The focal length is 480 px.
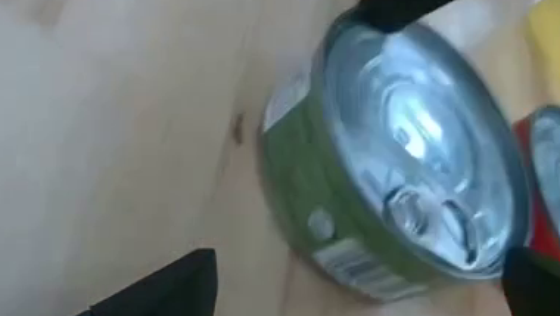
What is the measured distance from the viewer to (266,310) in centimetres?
12.0

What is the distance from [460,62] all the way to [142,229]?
0.377ft

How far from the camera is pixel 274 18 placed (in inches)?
6.58

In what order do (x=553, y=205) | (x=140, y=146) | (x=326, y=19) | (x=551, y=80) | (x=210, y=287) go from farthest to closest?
(x=551, y=80) → (x=326, y=19) → (x=553, y=205) → (x=140, y=146) → (x=210, y=287)

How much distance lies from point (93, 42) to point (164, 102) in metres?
0.022

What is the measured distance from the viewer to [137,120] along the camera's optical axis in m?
0.124

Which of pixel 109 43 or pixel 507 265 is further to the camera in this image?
pixel 109 43

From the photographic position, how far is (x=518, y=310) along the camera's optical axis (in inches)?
3.75

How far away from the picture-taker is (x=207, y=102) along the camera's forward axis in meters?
0.137

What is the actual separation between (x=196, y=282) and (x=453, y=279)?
0.064 metres

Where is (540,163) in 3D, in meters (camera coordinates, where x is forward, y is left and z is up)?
(0.164, -0.094, -0.002)

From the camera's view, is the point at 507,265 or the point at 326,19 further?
the point at 326,19

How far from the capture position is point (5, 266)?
3.76 inches

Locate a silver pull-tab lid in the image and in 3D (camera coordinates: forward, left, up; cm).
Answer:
[419, 160], at (13.0, -3.9, -0.1)

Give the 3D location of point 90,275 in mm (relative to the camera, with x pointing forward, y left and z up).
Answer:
(102, 39, -25)

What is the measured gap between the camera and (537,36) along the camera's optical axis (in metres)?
0.302

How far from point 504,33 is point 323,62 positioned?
0.204 meters

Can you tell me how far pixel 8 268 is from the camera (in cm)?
9.6
